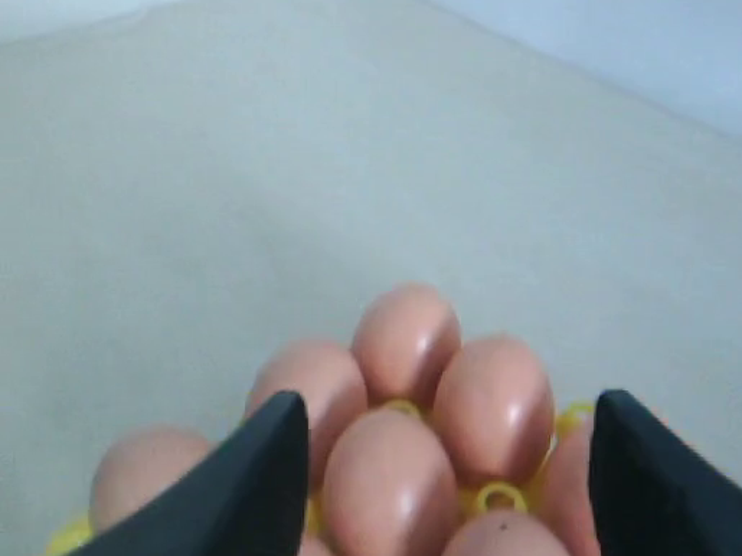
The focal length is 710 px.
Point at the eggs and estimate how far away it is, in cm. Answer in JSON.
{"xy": [391, 487], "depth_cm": 20.5}
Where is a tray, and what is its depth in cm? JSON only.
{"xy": [502, 497], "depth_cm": 22.6}
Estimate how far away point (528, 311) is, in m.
0.365
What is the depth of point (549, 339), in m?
0.351
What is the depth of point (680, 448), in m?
0.096
